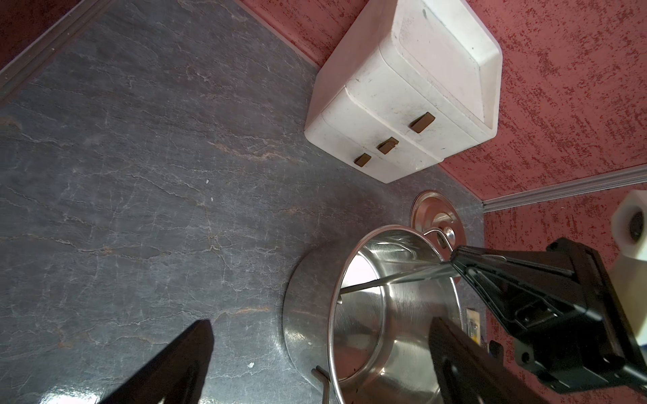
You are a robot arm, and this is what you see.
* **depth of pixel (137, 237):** 31 cm
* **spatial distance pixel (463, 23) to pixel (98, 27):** 60 cm
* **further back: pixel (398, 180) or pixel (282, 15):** Pixel (398, 180)
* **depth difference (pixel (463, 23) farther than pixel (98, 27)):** 7 cm
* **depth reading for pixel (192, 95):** 39 cm
